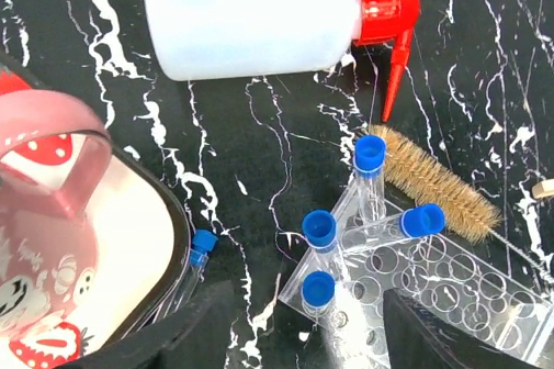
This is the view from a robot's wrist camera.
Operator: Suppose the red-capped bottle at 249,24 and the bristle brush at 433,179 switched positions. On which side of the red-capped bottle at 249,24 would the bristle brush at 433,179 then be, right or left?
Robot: Left.
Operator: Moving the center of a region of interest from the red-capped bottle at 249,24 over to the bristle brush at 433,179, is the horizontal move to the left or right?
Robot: Right.
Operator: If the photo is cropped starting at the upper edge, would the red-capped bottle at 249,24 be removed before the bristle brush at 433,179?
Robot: Yes.
